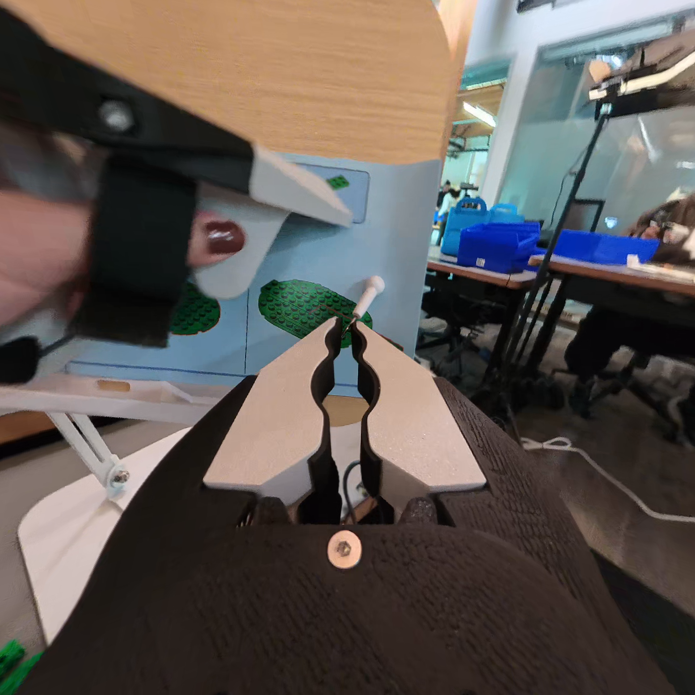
Operator: Need to know if point [540, 68] is further from the camera than point [506, 438].
a) No b) Yes
Robot: b) Yes
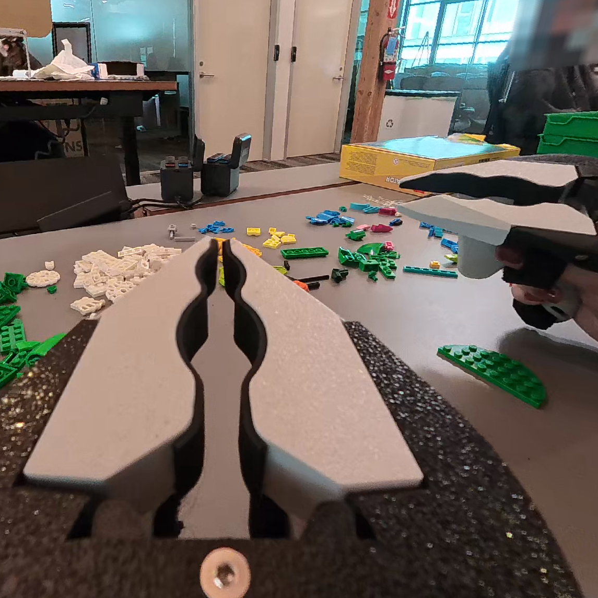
Operator: Need to know if point [363, 253] is further from the camera than point [227, 187].
a) Yes b) No
Robot: b) No
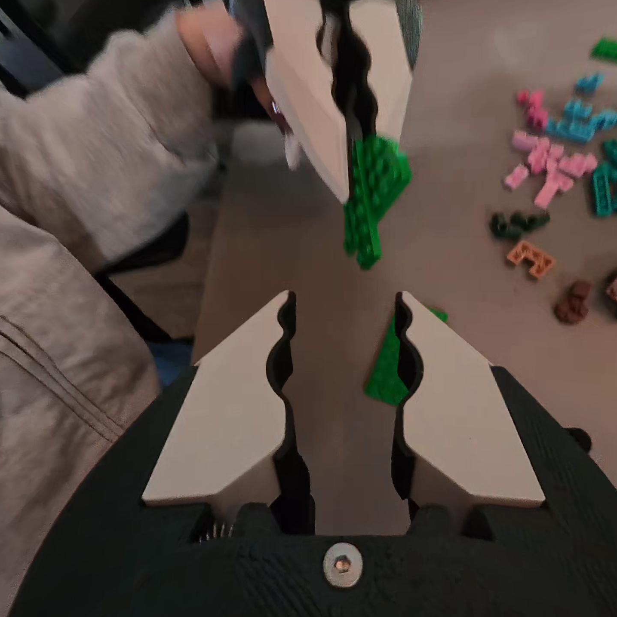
Operator: Need to know if point [80, 66] is further from the camera than point [398, 486].
a) Yes b) No
Robot: a) Yes
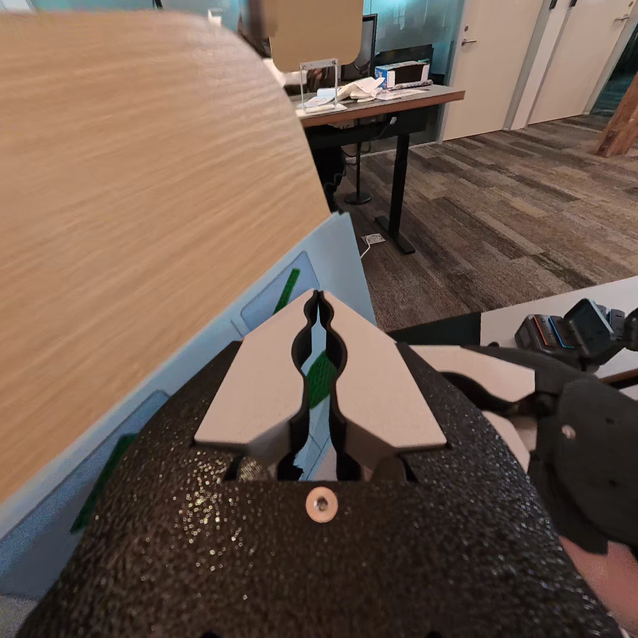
Operator: Need to know if point [484, 146] is further from the camera than point [6, 327].
a) Yes b) No
Robot: a) Yes
